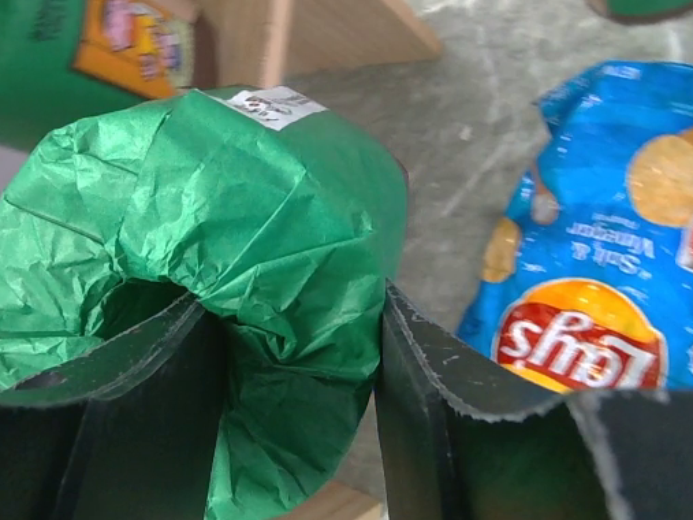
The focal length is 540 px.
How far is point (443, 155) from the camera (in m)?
0.444
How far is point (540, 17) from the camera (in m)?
0.414
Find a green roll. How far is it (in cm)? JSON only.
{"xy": [202, 230], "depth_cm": 10.8}
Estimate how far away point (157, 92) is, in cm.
25.6
